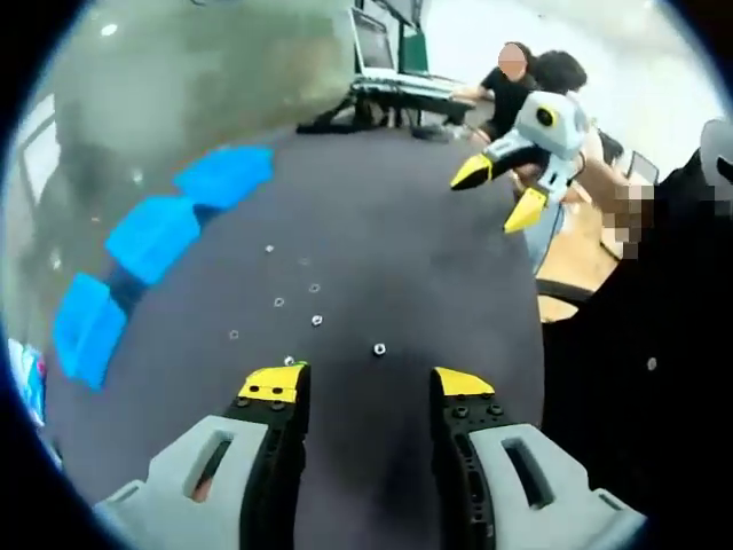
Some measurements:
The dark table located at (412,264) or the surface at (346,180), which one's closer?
the dark table located at (412,264)
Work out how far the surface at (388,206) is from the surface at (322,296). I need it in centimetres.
roughly 15.6 centimetres
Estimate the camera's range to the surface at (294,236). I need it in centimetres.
roughly 26.6 centimetres
